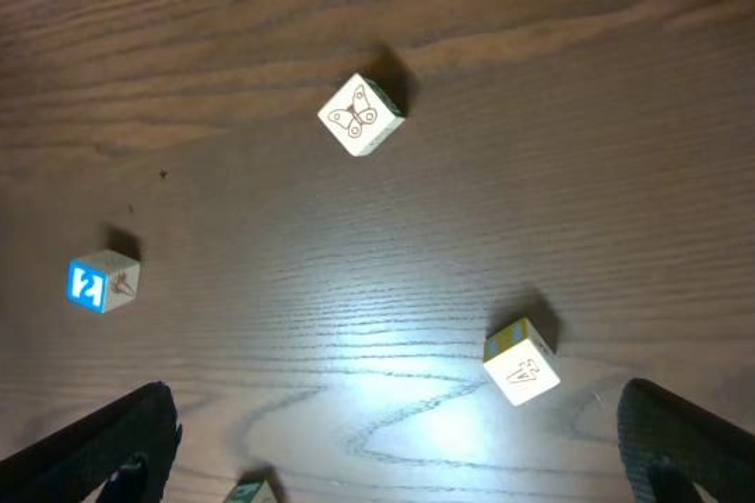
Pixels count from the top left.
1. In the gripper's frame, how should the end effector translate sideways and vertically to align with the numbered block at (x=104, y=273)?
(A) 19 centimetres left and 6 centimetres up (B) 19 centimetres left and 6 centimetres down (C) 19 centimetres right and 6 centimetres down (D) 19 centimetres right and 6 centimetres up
B
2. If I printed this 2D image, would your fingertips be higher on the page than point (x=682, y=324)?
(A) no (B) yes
A
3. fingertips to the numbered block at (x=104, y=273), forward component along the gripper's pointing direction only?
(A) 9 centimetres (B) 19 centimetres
B
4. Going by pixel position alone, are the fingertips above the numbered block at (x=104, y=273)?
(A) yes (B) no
B
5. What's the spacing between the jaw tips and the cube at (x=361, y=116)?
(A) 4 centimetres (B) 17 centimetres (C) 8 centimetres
B
